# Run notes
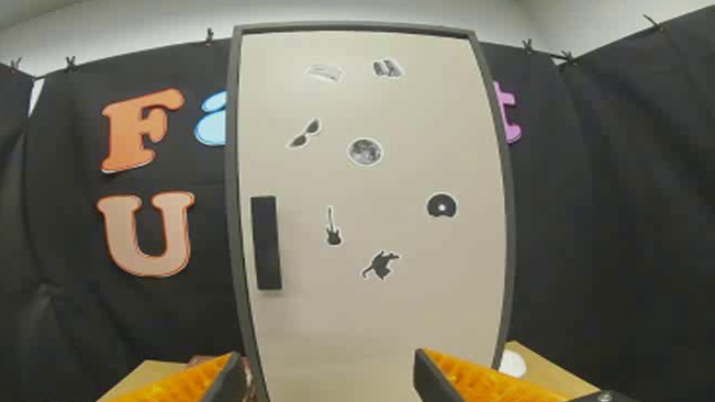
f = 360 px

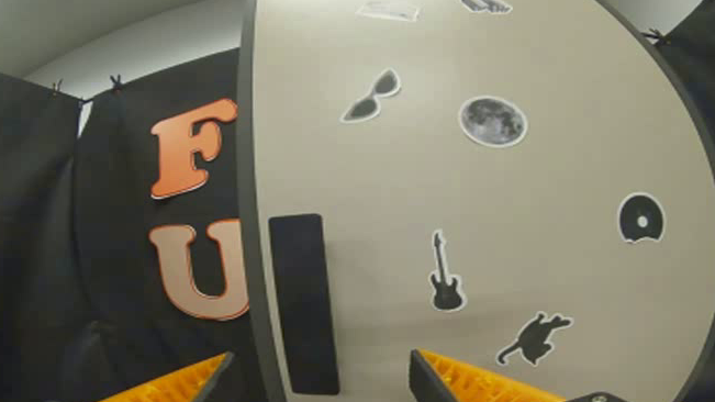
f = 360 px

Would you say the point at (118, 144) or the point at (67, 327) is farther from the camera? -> the point at (118, 144)
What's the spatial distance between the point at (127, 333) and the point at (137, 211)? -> ~440 mm
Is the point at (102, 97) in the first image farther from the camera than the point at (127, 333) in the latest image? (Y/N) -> Y
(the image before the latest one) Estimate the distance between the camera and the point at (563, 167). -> ~1247 mm
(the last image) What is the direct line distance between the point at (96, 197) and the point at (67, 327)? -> ~508 mm
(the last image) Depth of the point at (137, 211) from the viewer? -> ~974 mm
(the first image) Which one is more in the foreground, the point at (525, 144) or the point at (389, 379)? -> the point at (389, 379)
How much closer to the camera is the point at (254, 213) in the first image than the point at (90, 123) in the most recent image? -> 513 mm
